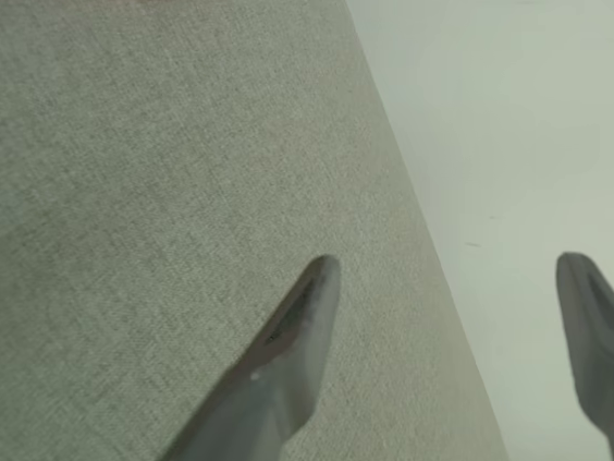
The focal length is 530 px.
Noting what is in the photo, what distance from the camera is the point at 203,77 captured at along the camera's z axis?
0.22 meters

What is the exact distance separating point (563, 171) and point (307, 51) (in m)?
0.40

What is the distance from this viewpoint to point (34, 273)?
0.513 feet

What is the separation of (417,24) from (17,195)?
0.49 metres

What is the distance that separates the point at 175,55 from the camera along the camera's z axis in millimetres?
213

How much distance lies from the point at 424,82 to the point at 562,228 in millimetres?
248

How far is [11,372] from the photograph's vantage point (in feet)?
0.48

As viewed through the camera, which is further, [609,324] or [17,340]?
[17,340]

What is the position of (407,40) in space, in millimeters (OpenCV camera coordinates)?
(108, -205, 565)

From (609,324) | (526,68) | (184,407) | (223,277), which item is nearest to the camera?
(609,324)

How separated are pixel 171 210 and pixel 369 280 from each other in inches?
5.66

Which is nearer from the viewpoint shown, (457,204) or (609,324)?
(609,324)

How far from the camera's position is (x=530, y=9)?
0.51 meters

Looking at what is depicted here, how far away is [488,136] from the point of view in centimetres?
58.3

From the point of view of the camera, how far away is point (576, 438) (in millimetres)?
760

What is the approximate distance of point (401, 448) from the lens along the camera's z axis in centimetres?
30.0

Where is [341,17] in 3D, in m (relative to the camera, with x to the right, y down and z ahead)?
(0.025, -0.146, 0.371)

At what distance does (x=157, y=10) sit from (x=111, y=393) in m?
0.13

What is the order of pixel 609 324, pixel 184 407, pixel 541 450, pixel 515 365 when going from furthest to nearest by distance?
pixel 541 450
pixel 515 365
pixel 184 407
pixel 609 324

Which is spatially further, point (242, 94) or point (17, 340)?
point (242, 94)

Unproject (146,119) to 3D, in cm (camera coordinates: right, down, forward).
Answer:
(-5.2, -3.7, 19.5)

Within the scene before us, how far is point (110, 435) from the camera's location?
16.3cm

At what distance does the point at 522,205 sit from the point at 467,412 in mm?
284
